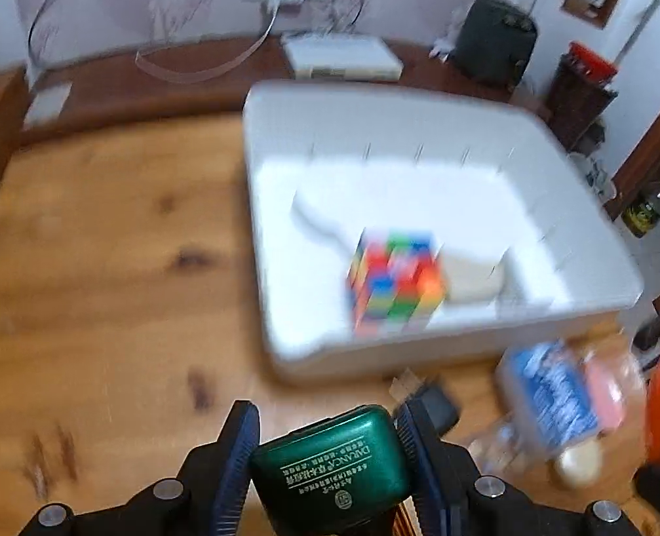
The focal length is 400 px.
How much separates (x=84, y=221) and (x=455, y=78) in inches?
47.96

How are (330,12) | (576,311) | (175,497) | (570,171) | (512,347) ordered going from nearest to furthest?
(175,497) → (576,311) → (512,347) → (570,171) → (330,12)

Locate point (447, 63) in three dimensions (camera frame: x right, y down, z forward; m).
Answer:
(0.409, -0.727, 1.247)

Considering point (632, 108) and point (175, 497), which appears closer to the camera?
point (175, 497)

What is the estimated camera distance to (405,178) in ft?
1.33

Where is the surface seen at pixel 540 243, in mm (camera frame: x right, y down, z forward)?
(223, -30, 388)

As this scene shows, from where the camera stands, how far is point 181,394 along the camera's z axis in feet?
0.83

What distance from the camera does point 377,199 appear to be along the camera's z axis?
1.253 feet

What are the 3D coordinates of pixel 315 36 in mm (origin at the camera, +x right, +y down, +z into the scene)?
(-43, -735, 1125)

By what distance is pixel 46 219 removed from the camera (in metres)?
0.32

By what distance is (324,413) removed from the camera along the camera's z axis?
26.2 centimetres

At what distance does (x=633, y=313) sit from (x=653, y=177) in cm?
60.9

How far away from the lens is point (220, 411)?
251 millimetres

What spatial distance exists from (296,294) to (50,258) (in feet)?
0.73

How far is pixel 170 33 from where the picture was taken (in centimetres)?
107.7

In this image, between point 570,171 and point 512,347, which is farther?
point 570,171

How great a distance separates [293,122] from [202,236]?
13.3cm

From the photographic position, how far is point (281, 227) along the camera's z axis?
0.34m

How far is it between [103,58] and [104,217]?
1090 mm

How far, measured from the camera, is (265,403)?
0.851 feet

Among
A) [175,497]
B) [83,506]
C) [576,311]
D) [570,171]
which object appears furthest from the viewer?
[570,171]

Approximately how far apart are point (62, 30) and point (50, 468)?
4.379ft

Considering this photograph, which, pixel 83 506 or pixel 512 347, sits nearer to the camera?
pixel 83 506
